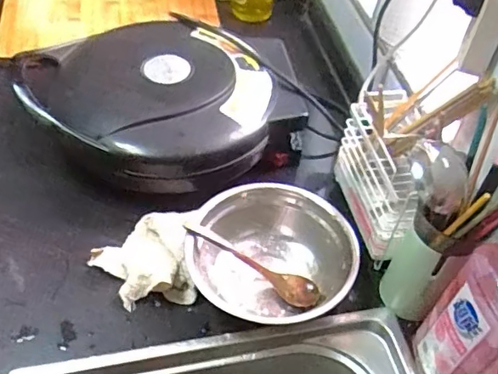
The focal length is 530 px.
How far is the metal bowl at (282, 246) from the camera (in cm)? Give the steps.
Edge pixels: (184, 253), (360, 253)
Real size ≈ 20.4 cm
Apparent size = 360 − 184 = 176 px
Depth = focal length × real size / apparent size = 530 × 20.4 / 176 = 61.4 cm
